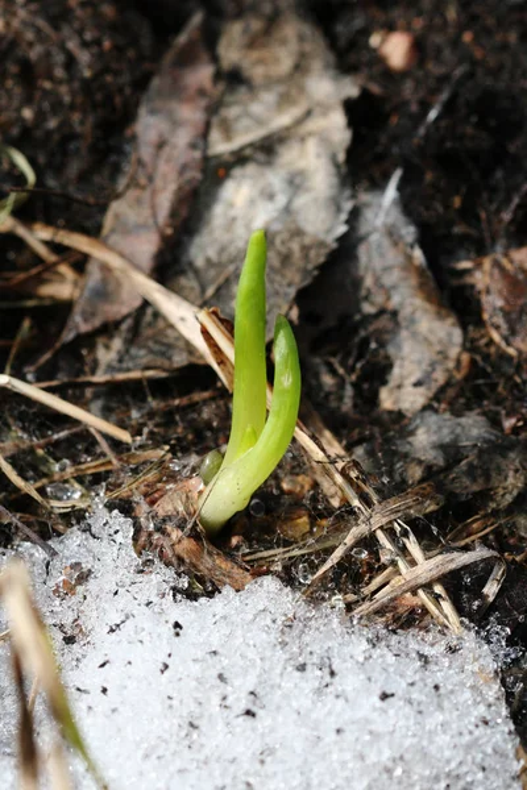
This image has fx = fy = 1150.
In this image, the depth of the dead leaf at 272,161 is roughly 201 millimeters.
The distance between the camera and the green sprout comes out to 149 millimeters.
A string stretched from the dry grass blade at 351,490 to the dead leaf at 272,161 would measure 72 millimeters.
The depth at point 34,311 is 195 millimeters.
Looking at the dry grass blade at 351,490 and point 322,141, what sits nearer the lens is the dry grass blade at 351,490.
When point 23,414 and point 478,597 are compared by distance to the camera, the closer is point 478,597.
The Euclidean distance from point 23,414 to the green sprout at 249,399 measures 40 millimeters.
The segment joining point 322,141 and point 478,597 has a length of 90 millimeters.
